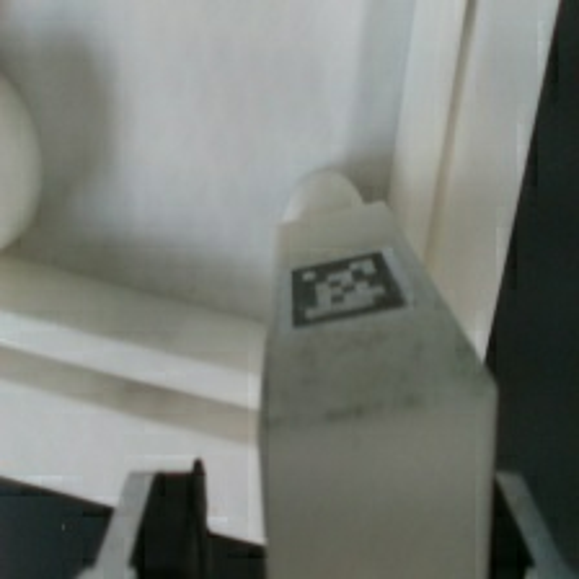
[request] Distance from camera to the panel at (x=182, y=156): does it exceed 18 centimeters?
[reply] No.
[request] Am I right that the leg at (x=363, y=363) is closer to the camera than point (x=549, y=342), or not?
[reply] Yes.
[request] Next: point (x=546, y=96) or point (x=476, y=104), which is closer to the camera?
[reply] Point (x=476, y=104).
[request] So how far away from us is point (x=329, y=357) in this picture in centimeters? No need to be exact.
[reply] 7 centimeters.
[request] What's the distance from my viewpoint to point (x=171, y=363) in centimeters? No need to be exact.
[reply] 13 centimeters.
[request] Estimate the distance from the camera to point (x=133, y=218). (Unit: centimeters) No need to be exact.
[reply] 14 centimeters.
[request] what depth is point (x=536, y=290) at
(Unit: centimeters) No need to be exact.
[reply] 15 centimeters.
